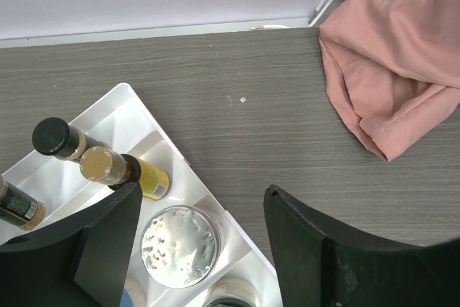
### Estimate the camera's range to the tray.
38.9 cm

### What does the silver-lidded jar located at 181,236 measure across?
5.7 cm

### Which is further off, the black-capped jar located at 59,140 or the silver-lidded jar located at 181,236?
the black-capped jar

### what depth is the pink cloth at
29.2 cm

